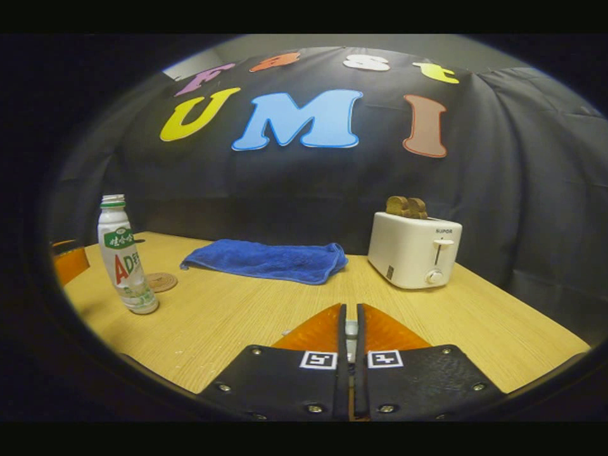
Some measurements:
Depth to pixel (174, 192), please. Maybe 59.4 centimetres.
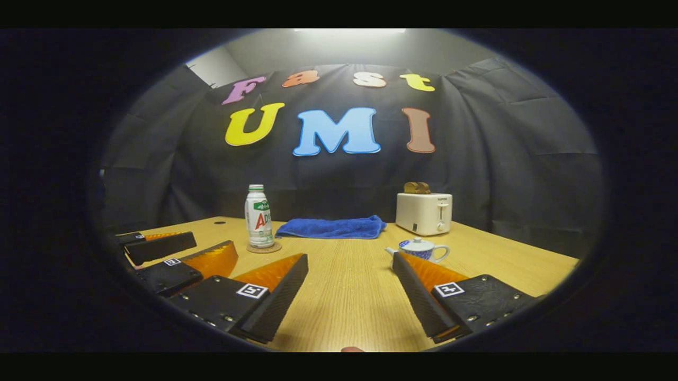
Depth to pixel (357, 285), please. Maybe 23.2 centimetres.
